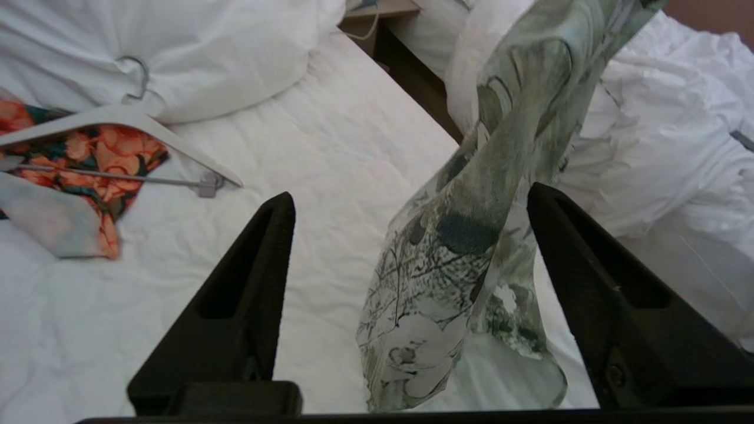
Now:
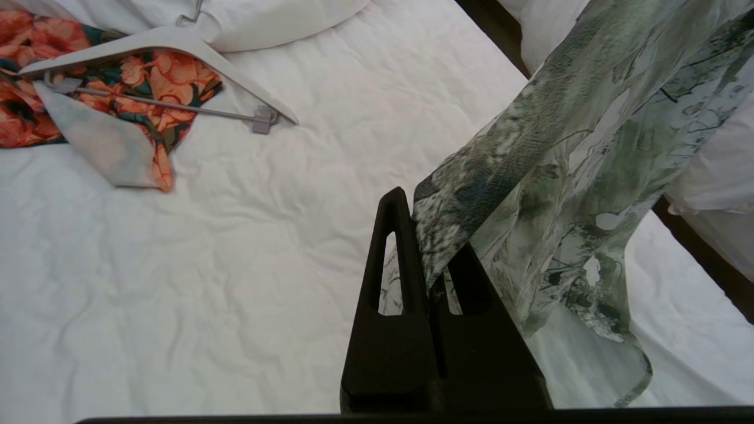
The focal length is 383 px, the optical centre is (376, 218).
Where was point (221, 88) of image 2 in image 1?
[167, 157]
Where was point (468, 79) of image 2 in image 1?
[396, 138]
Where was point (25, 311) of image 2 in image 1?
out of view
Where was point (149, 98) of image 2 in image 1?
[94, 171]
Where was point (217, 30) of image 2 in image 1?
[162, 105]
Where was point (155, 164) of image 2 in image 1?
[101, 233]
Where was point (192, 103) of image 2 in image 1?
[138, 173]
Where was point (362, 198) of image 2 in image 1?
[305, 251]
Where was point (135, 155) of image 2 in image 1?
[81, 226]
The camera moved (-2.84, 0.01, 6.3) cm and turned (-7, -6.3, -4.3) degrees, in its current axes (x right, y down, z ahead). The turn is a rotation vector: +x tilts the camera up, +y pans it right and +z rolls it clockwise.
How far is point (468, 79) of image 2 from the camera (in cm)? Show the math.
Same point in image 1: (396, 138)
Lens distortion: small
Corrected for the turn = (396, 138) rotated by (7, 6.3, 4.3) degrees = (448, 90)
Disparity in x = 448 - 468 = -20 px
Pixels from centre = 448 - 376 = 72 px
Depth = (focal length * move right - pixels from centre * move ahead) / disparity = (383 * (-2.84) - 72 * 6.3) / (-20) = (-1087.72 - 453.6) / (-20) = -1541.32 / (-20) = 77.1 cm
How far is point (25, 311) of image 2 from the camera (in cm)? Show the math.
Same point in image 1: out of view, so can't triangulate
Depth ~ 45.7 cm
